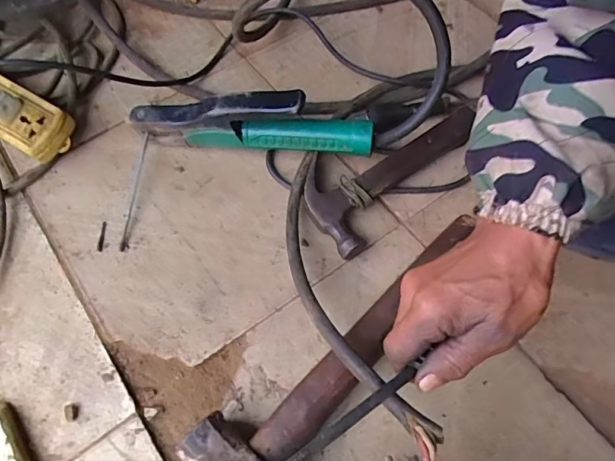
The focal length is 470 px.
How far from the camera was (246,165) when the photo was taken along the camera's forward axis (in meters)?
0.512

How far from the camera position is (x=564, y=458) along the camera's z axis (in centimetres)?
38.3

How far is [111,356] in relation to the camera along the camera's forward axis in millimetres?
426

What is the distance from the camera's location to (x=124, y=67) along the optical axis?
594mm

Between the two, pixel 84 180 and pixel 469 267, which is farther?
pixel 84 180

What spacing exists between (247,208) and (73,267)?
18.3 cm

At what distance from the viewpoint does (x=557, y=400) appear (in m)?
0.401

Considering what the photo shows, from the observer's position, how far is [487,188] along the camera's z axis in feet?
1.089

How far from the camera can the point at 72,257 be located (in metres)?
0.469

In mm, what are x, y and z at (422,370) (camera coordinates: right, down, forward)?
(76, 92, 308)

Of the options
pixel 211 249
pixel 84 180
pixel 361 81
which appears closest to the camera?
pixel 211 249

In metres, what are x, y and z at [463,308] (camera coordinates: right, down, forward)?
(0.095, 0.047, 0.288)

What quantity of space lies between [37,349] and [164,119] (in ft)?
0.840

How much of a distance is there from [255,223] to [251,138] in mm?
89

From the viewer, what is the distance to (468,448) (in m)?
0.386

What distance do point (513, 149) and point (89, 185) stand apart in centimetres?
42.8

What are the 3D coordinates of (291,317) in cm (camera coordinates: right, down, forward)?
(-1.6, 8.1, 43.5)

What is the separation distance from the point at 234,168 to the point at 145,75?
187 millimetres

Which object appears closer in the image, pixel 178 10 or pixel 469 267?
pixel 469 267

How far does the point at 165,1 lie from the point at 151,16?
0.037 m

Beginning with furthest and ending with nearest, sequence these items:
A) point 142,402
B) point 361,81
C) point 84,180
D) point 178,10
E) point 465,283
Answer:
point 178,10
point 361,81
point 84,180
point 142,402
point 465,283

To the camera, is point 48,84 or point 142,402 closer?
point 142,402

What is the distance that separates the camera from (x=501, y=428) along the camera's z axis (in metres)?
0.394
